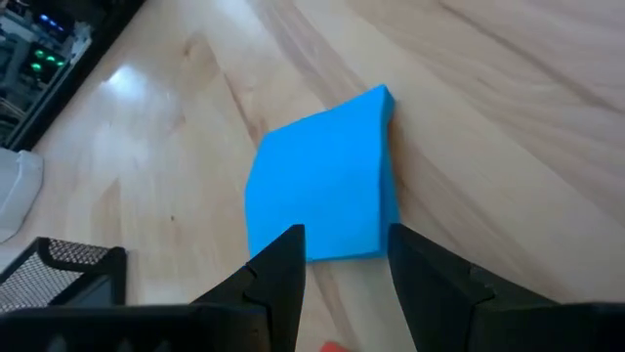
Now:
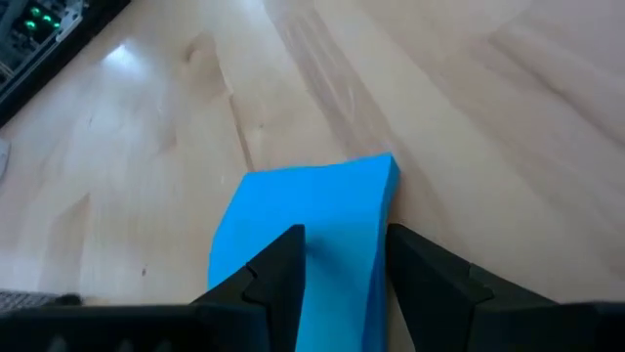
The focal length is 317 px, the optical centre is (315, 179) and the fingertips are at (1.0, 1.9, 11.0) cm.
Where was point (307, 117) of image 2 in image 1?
[285, 77]
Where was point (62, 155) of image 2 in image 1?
[89, 157]
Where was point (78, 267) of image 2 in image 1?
[119, 230]
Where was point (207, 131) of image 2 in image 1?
[209, 104]
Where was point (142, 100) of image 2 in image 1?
[151, 96]
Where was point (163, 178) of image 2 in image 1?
[178, 148]
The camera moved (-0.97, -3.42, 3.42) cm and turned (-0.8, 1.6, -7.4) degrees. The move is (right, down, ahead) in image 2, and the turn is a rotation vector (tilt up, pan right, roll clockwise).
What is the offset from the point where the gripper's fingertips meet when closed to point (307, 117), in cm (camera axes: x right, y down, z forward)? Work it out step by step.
In image 1: (285, 77)
Lens distortion: small
Without the rotation = (285, 77) rotated by (0.8, -1.6, 7.4) degrees = (290, 68)
Parallax in y = 68 - 117 = -49 px
Pixels from centre = 68 - 179 = -111 px
Depth = (focal length * move down - pixels from centre * move ahead) / parallax = (317 * (-3.42) - (-111) * 3.42) / (-49) = (-1084.14 - (-379.62)) / (-49) = -704.52 / (-49) = 14.4 cm
Right of the camera = (x - centre x) * depth / focal length = (307 - 315) * 14.4 / 317 = -0.4 cm
Down from the camera = (y - centre y) * depth / focal length = (117 - 179) * 14.4 / 317 = -2.8 cm
Offset = (right, down, depth) - fingertips = (-0.4, -2.8, 14.4) - (1.0, 1.9, 11.0) = (-1.4, -4.7, 3.4) cm
Between the fingers? no
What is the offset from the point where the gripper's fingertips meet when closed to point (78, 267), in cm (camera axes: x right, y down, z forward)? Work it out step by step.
In image 1: (119, 230)
Lens distortion: small
Without the rotation = (119, 230) rotated by (0.8, -1.6, 7.4) degrees = (102, 200)
Parallax in y = 200 - 267 = -67 px
Pixels from centre = 200 - 179 = 21 px
Depth = (focal length * move down - pixels from centre * move ahead) / parallax = (317 * (-3.42) - 21 * 3.42) / (-67) = (-1084.14 - 71.82) / (-67) = -1155.96 / (-67) = 17.3 cm
Right of the camera = (x - centre x) * depth / focal length = (78 - 315) * 17.3 / 317 = -12.9 cm
Down from the camera = (y - centre y) * depth / focal length = (267 - 179) * 17.3 / 317 = 4.8 cm
Offset = (right, down, depth) - fingertips = (-12.9, 4.8, 17.3) - (1.0, 1.9, 11.0) = (-13.9, 2.9, 6.3) cm
Between the fingers? no
